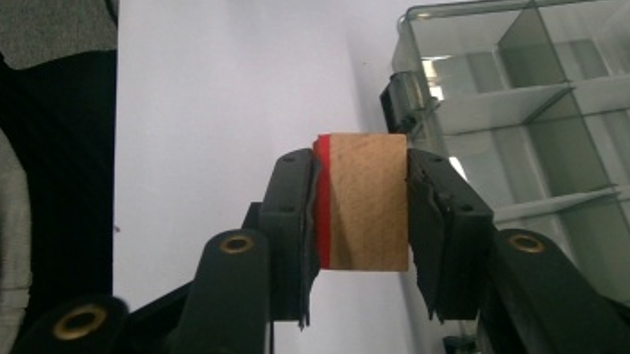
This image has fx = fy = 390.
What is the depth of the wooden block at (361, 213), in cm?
8.4
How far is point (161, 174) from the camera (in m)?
0.190
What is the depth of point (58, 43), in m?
0.939
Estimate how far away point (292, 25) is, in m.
0.222
